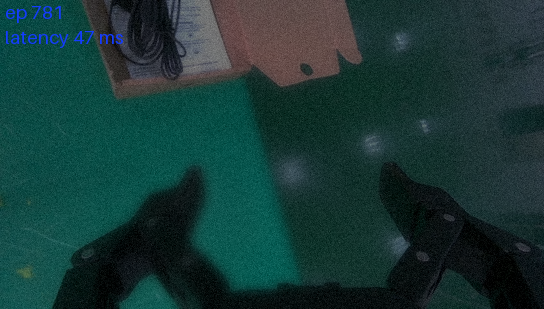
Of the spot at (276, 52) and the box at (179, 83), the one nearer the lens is the box at (179, 83).
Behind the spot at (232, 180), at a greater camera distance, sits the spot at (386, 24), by 23 centimeters.
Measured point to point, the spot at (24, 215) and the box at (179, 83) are 23 centimeters apart.
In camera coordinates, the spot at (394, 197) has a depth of 13 centimeters.
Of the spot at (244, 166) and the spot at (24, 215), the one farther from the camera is the spot at (244, 166).
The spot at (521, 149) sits 78 centimeters from the camera.
